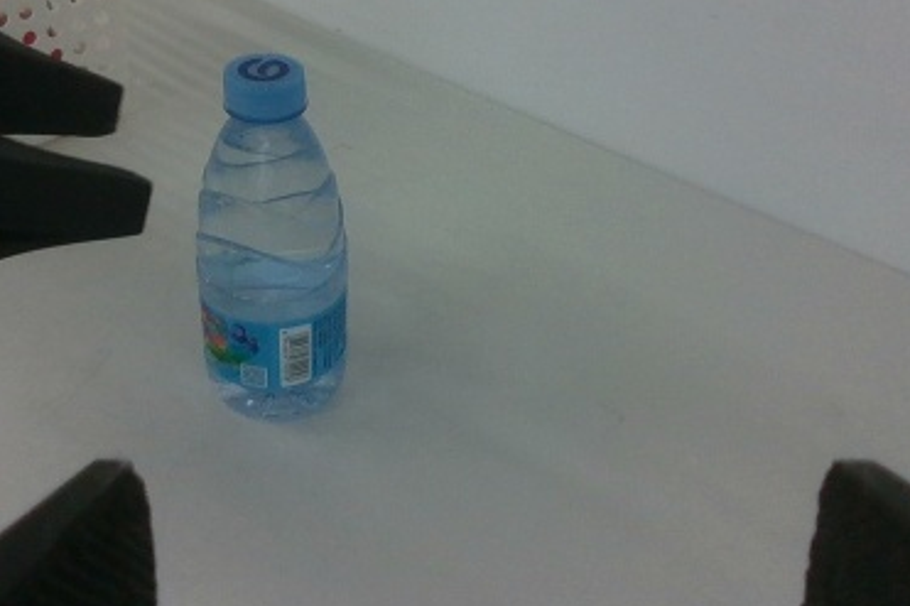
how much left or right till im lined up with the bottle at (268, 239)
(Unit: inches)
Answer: 2.8in to the left
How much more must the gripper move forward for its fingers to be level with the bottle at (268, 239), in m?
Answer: 0.315m
